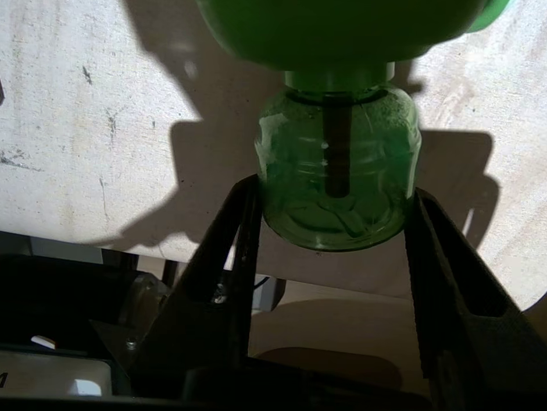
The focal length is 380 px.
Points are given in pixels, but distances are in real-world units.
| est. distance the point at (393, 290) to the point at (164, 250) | 106 millimeters |
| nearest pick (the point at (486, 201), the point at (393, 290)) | the point at (486, 201) |
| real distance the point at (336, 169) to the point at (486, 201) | 86 millimeters |
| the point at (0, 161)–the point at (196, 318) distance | 116 millimeters |
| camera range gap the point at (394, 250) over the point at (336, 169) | 67 millimeters |
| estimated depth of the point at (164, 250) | 167 millimeters |
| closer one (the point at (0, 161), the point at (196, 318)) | the point at (196, 318) |
